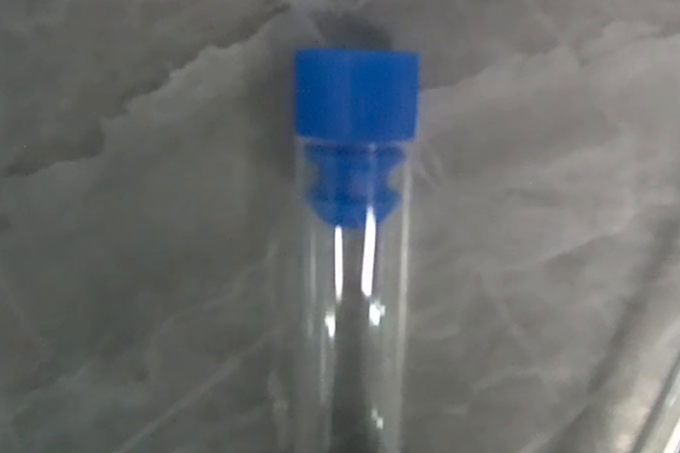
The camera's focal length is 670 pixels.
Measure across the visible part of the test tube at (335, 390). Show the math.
Actual span ≈ 1.5 cm
Edges: (290, 390), (401, 392)
Span in the image = √((401 - 290)² + (392 - 390)²) = 111 px
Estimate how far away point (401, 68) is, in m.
0.079
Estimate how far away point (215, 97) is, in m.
0.090
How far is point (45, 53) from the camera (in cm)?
9.3
